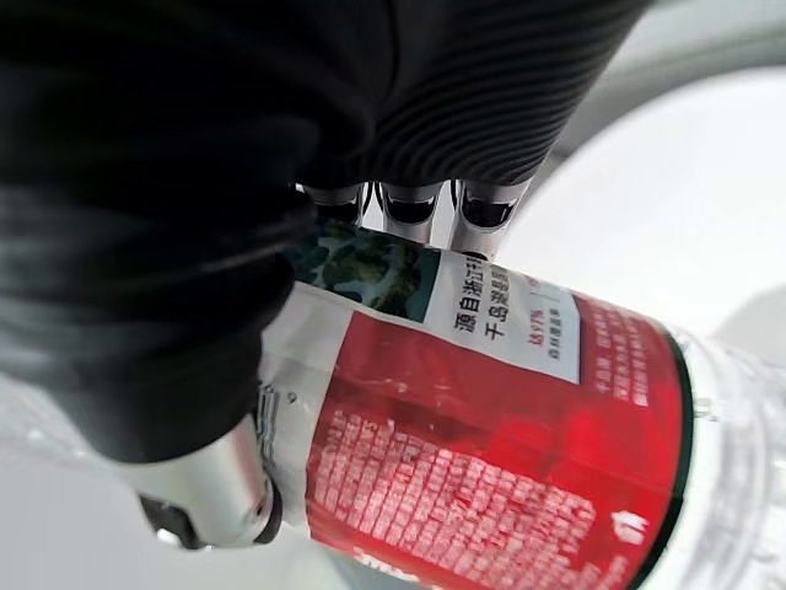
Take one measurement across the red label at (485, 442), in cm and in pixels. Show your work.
Physical size ~ 8.2 cm
Opposite edges: (314, 441), (681, 444)
Apparent size = sqrt((681 - 314)**2 + (444 - 441)**2) = 367 px
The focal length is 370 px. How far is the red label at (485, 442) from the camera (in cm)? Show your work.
Distance from the camera = focal length * physical size / apparent size = 370 * 8.2 / 367 = 8.3 cm
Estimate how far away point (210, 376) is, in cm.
6.0
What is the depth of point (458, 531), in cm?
8.7
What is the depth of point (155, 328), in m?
0.05
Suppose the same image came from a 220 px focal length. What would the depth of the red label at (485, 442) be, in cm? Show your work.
Distance from the camera = focal length * physical size / apparent size = 220 * 8.2 / 367 = 4.9 cm
